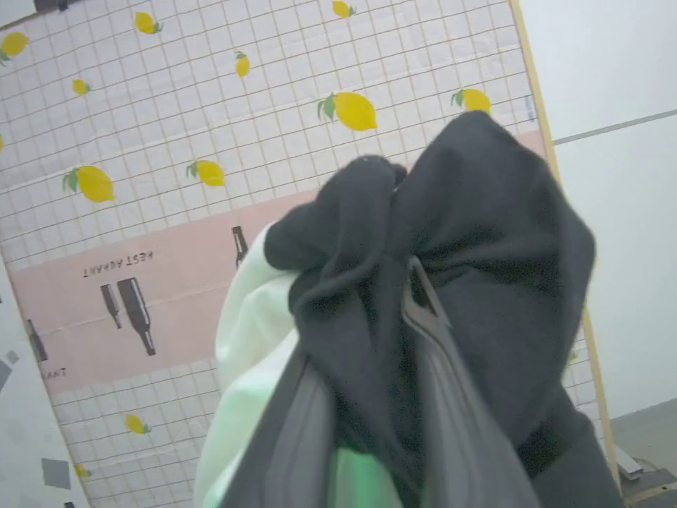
which is nearer, pixel column 666, row 391 or pixel column 579, row 106
pixel column 579, row 106
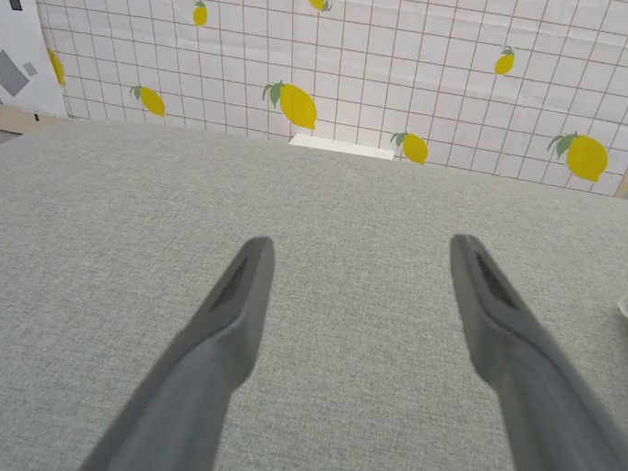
which is nearer, pixel column 325, row 165 or pixel column 367, row 137
pixel column 325, row 165
